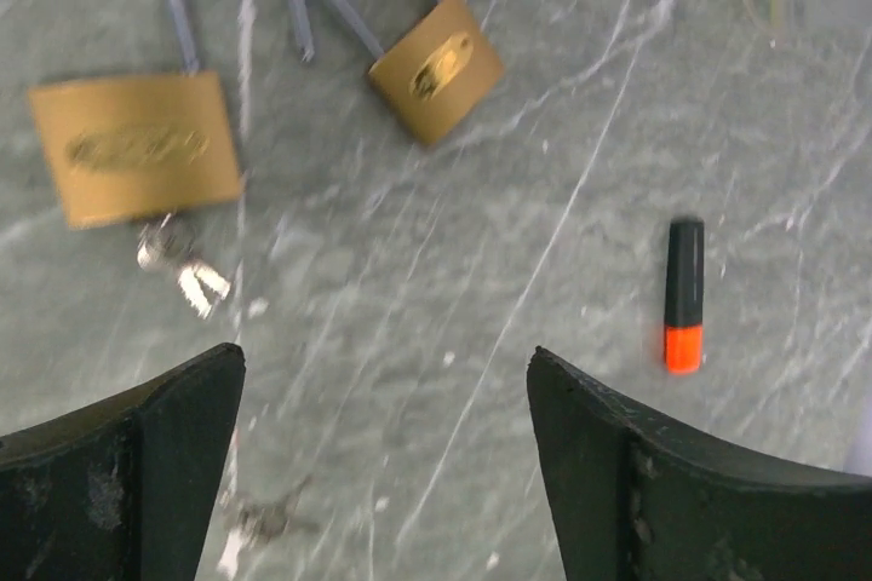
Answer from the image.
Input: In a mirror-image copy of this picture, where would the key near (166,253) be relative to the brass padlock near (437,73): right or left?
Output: right
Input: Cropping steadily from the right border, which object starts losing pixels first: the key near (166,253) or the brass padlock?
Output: the brass padlock
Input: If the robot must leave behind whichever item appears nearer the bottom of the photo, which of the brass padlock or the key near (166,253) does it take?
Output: the brass padlock
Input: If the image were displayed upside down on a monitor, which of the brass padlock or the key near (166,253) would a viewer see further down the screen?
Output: the brass padlock
